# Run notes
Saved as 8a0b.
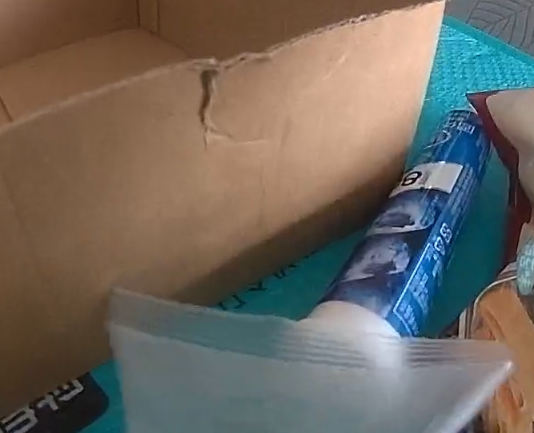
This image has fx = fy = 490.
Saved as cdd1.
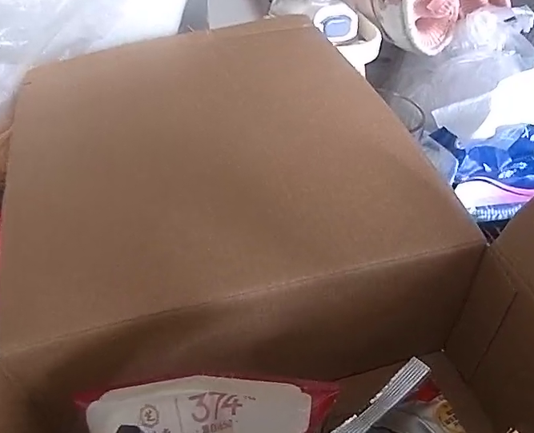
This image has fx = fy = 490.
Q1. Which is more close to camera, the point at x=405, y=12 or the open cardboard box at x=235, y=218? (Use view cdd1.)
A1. It looks like the open cardboard box at x=235, y=218 is nearer.

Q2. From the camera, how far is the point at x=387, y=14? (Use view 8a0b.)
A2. That's 11.5 centimetres.

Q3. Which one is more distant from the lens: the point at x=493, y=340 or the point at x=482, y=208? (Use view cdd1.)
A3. The point at x=482, y=208 is further away.

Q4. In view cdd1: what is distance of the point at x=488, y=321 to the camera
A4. It's about 23.3 centimetres away.

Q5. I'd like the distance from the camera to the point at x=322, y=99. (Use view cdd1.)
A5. I'd estimate 29.6 centimetres.

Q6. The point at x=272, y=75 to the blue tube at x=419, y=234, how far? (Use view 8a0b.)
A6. 6.6 centimetres or so.

